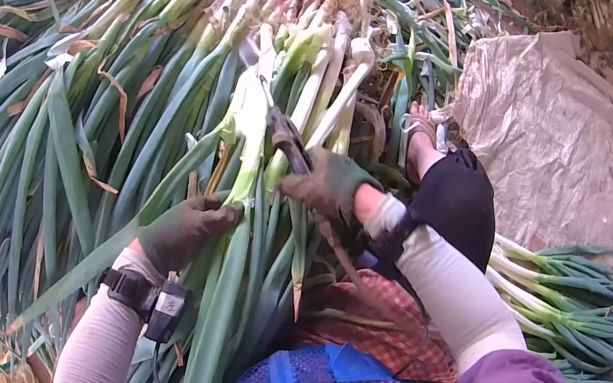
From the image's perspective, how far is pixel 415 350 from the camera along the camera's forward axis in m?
0.425

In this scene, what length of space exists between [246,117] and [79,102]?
280 mm

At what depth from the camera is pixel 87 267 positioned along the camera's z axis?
0.387 meters

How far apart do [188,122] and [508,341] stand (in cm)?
54.6

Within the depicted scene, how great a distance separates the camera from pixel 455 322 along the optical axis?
0.344 meters

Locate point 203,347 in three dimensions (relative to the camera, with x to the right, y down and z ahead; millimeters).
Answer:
(-105, 162, 312)

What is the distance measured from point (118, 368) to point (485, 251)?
1.715 ft

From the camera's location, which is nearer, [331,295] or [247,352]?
[247,352]

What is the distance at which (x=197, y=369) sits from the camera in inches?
11.71

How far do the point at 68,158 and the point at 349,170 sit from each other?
0.385 m

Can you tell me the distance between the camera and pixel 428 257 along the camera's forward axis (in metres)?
0.353

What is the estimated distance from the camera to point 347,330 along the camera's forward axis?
480 millimetres

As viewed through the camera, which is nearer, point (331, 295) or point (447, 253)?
point (447, 253)

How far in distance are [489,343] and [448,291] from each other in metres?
0.079

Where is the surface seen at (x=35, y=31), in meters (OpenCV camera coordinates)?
(-0.489, -0.343, 0.440)

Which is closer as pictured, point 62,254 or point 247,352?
point 247,352

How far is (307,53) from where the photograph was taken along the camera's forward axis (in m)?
0.578

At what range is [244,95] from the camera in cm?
54.0

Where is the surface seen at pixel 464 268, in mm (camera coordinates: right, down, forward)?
(185, 79, 352)

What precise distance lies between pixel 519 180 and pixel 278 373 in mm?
944

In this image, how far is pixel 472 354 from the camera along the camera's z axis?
305mm
